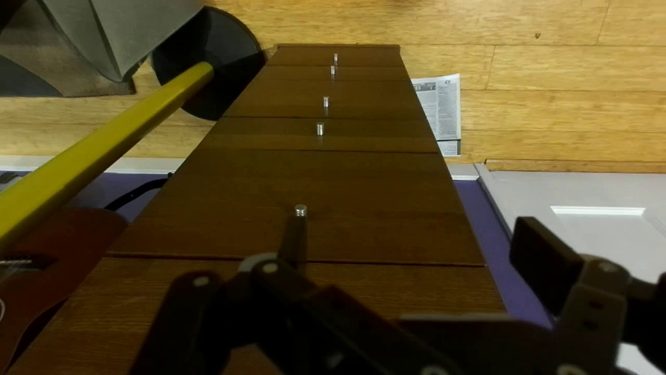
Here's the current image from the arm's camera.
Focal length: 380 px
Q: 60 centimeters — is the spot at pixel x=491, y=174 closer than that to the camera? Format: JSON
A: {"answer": false}
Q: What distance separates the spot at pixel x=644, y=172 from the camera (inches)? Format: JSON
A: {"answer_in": 53.1}
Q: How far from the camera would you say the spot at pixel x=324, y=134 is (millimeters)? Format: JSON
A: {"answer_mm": 590}
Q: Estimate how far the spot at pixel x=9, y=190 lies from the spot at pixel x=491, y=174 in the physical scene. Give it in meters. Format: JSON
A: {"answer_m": 1.277}
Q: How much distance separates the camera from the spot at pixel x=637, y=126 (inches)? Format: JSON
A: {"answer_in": 49.9}
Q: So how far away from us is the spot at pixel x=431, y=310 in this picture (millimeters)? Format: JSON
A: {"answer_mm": 298}
